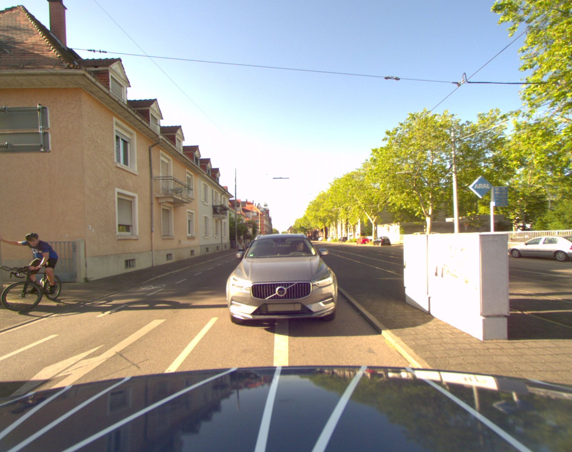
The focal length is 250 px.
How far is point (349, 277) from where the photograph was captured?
30.2 ft

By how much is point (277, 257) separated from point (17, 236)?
9.82 meters

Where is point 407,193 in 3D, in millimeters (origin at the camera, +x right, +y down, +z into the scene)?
(15251, -4005, 32566)

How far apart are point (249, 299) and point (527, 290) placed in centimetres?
749

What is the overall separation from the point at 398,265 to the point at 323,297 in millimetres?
10068

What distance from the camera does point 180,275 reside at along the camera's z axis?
1182 centimetres

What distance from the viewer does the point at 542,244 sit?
15.1 m

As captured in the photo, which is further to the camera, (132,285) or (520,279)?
(132,285)

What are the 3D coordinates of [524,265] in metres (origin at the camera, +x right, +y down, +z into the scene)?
(11.75, 1.97, 12.65)

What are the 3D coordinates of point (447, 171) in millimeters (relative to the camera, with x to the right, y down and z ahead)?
(19770, -6686, 32056)

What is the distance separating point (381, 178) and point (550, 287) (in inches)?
927

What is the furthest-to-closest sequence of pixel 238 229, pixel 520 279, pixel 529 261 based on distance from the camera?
pixel 238 229 > pixel 529 261 > pixel 520 279

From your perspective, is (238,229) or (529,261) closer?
(529,261)

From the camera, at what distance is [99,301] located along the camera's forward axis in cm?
708

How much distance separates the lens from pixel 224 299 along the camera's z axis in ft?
13.4

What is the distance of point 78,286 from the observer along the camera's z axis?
28.5 feet

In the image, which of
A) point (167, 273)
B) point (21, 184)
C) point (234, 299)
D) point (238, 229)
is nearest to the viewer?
point (234, 299)

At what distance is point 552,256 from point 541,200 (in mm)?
39555

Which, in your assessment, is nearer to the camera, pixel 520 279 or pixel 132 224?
pixel 520 279

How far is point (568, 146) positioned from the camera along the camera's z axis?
13180mm

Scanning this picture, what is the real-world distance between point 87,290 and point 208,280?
162 inches

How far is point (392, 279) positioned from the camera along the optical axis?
875 centimetres

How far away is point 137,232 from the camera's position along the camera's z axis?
12.5 m
